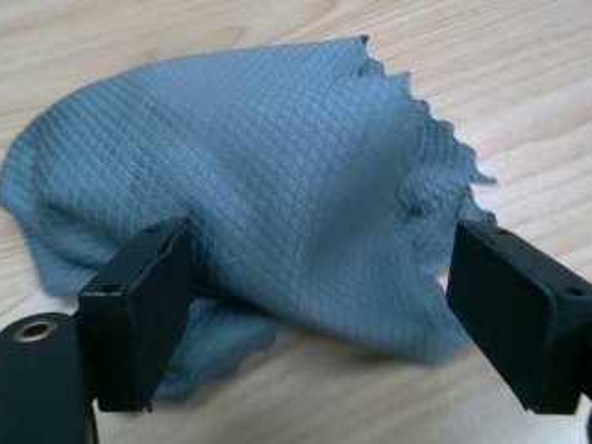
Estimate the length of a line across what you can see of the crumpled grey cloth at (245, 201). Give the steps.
Real size ≈ 9.1 cm
Edges: (224, 53), (267, 347)
Size in pixels = √((267 - 224)² + (347 - 53)²) = 297 px
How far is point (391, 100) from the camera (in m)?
0.104
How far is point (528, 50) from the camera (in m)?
0.178
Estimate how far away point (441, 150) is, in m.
0.135
